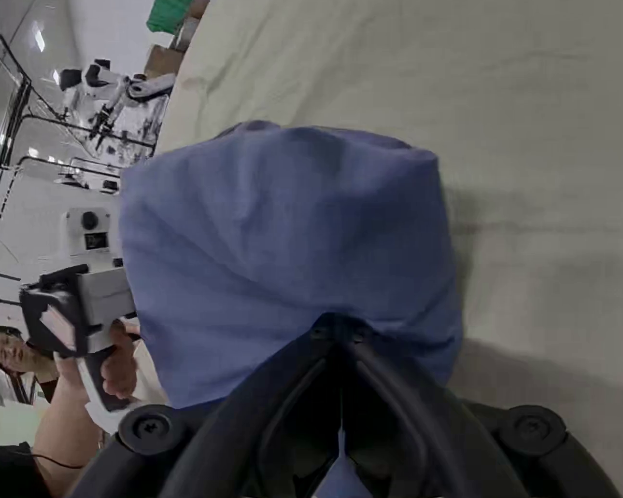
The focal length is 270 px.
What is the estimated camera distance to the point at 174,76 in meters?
2.074

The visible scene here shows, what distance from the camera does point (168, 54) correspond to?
4.917m

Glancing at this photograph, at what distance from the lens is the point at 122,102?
1.834 meters

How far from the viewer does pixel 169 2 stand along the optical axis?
483.2 cm

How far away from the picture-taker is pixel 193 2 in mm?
4715

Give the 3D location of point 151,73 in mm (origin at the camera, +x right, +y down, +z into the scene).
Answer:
(-3870, -3819, 4819)

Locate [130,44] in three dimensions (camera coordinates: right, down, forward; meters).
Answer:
(-5.866, -5.840, 5.658)

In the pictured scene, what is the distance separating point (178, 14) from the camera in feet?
17.172

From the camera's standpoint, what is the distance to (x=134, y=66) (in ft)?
19.556

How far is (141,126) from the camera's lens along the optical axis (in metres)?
2.797

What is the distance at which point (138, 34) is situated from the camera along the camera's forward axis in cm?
561.5
